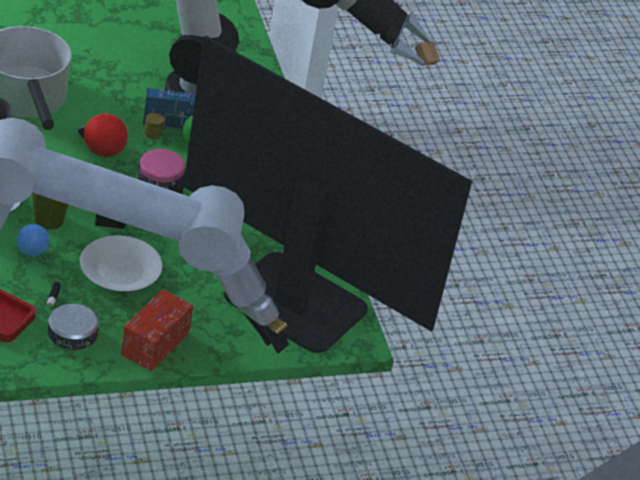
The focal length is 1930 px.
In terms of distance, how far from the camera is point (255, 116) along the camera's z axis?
3.25 metres

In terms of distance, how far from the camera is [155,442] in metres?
4.30

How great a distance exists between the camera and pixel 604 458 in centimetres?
447.6

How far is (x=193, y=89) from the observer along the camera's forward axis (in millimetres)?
3770

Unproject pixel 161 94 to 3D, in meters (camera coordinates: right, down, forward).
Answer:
(-0.305, -0.280, 3.704)

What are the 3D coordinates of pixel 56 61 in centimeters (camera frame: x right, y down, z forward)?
(-51.8, -35.1, 378.7)

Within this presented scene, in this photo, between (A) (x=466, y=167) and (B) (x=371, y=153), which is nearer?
(B) (x=371, y=153)

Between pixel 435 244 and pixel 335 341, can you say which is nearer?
pixel 435 244

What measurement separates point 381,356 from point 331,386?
3.854 feet

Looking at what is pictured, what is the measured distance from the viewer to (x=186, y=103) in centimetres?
370.3

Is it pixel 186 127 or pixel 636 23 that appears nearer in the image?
pixel 186 127

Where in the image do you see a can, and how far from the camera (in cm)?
(73, 327), 324.5 cm

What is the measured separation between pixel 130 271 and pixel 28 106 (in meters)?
0.47

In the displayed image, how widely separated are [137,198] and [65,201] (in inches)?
4.27

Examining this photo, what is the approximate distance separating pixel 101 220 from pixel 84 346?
0.32 meters

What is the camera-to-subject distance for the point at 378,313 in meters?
4.73

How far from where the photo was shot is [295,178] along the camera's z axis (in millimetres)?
3264

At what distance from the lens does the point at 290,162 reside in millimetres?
3252
